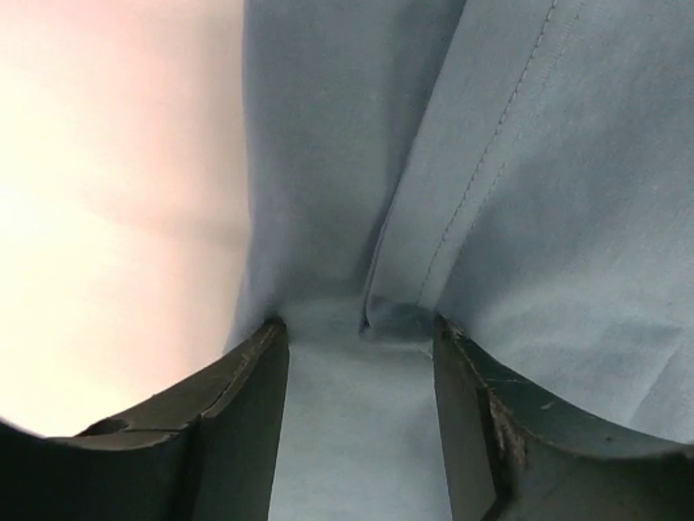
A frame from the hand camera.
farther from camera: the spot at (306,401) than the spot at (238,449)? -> Yes
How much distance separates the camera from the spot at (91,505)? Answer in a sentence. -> Measured from the camera, the spot at (91,505) is 4.9 cm away.
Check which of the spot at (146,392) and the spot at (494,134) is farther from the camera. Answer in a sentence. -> Of the spot at (146,392) and the spot at (494,134), the more distant from the viewpoint is the spot at (146,392).
